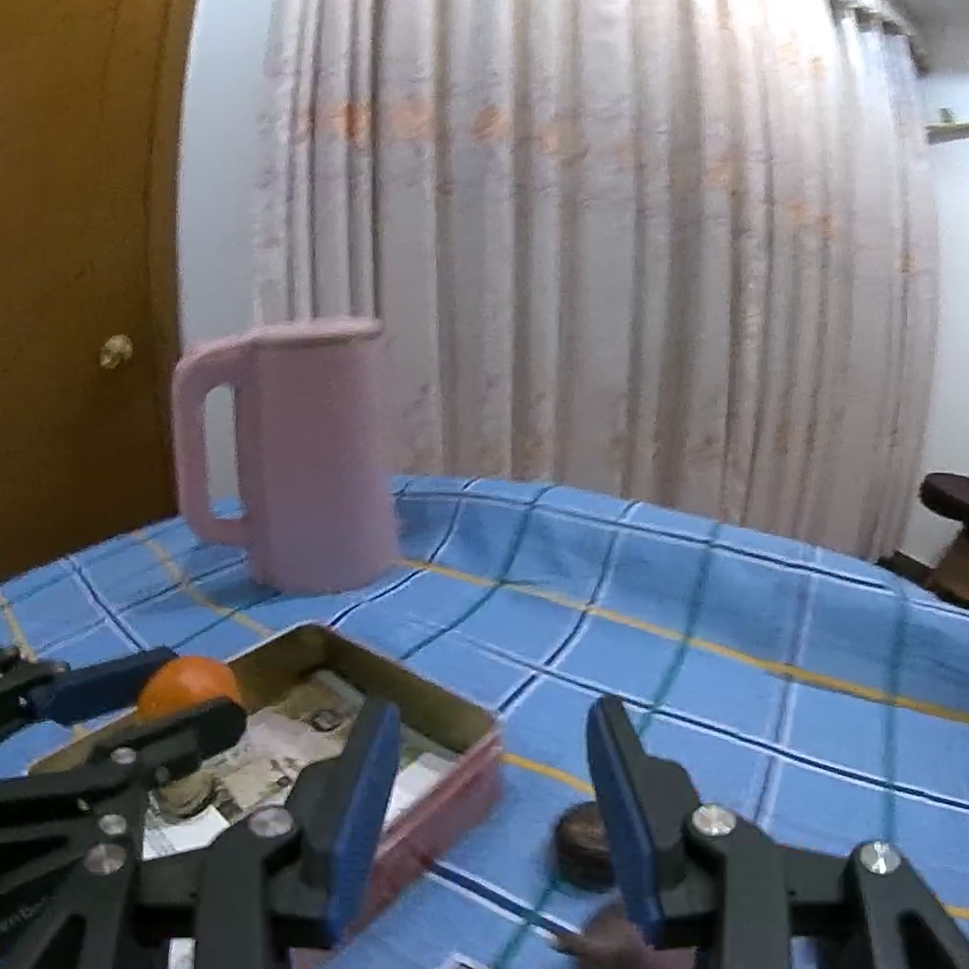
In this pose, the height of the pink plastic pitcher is 200 mm.
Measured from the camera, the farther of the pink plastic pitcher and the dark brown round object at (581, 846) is the pink plastic pitcher.
